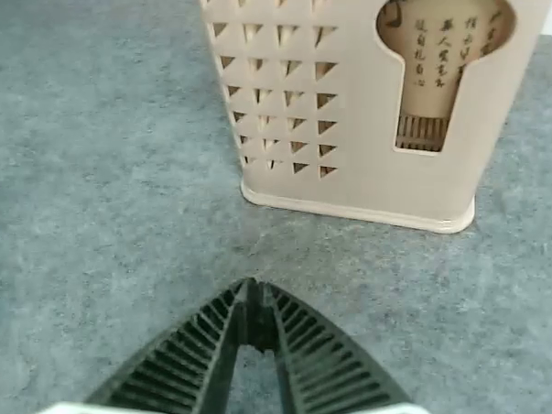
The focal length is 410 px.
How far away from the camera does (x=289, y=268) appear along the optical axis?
0.226 meters

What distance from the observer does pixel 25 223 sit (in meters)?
0.270

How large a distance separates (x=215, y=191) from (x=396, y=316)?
0.452 feet

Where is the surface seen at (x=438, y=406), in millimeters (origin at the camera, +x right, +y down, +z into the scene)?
(68, 84, 172)

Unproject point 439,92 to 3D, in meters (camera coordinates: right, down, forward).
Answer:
(0.070, -0.049, 0.177)

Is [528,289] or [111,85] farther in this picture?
[111,85]

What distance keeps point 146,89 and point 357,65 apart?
24.7 centimetres

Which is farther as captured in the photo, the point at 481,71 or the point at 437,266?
the point at 437,266

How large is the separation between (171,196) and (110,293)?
0.074 m

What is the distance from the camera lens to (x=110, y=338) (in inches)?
8.24

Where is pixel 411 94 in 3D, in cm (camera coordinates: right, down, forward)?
(6.0, -4.9, 18.2)

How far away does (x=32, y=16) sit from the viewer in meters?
0.497

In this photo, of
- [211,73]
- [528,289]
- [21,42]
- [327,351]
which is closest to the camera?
[327,351]

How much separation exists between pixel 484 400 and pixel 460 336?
0.029 metres

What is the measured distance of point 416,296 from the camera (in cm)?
20.7

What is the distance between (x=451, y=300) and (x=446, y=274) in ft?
0.052

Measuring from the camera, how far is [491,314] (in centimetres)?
19.7

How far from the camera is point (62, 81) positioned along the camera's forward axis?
0.388m

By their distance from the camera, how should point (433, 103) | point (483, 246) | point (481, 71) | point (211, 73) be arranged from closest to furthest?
point (481, 71)
point (433, 103)
point (483, 246)
point (211, 73)

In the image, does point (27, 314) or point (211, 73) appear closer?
point (27, 314)

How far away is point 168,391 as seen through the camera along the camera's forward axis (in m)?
0.084

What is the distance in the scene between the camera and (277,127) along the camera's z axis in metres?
0.212

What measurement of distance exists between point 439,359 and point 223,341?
4.92 inches
